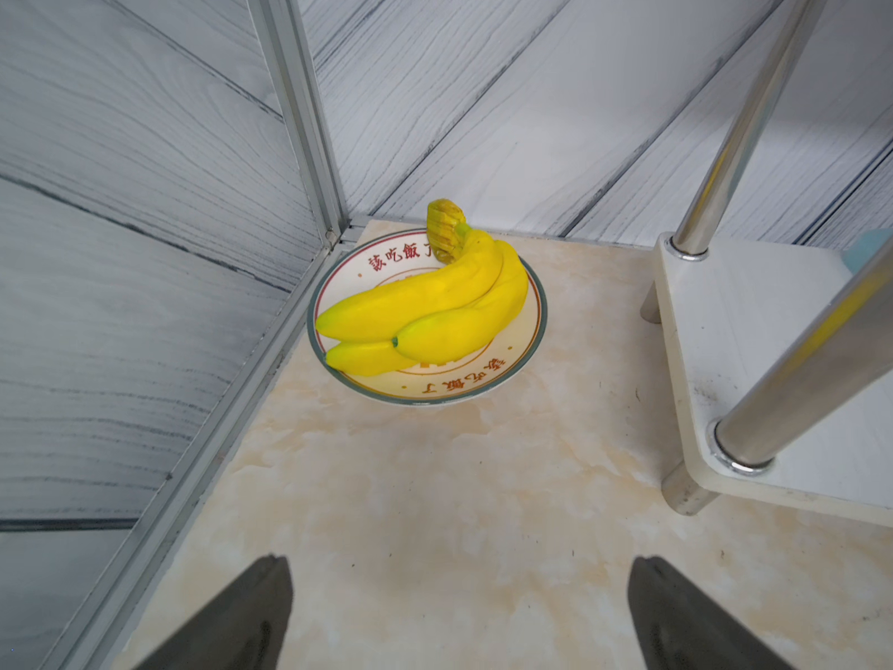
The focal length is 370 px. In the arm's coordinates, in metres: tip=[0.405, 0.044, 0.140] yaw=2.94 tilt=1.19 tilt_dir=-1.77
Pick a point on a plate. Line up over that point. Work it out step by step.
Plate: at (531, 341)
Going straight down, the gripper lands at: (448, 640)
Offset right in the picture ≈ 0.063 m
Offset up in the picture ≈ 0.170 m
Picture right, in the arm's axes = (cos(yaw), sin(yaw)) = (cos(2.94), sin(2.94)) = (-0.980, 0.200)
Picture up, in the arm's axes = (-sin(yaw), cos(yaw)) = (-0.200, -0.980)
Move = offset right × picture right + offset up × picture up = 0.063 × (-0.980, 0.200) + 0.170 × (-0.200, -0.980) = (-0.096, -0.154) m
New position = tip + move = (0.405, 0.044) + (-0.096, -0.154) = (0.309, -0.110) m
Distance to move = √((-0.096)² + (-0.154)²) = 0.181 m
Lined up already (within 0.02 m)? 0.181 ≥ 0.02, so no
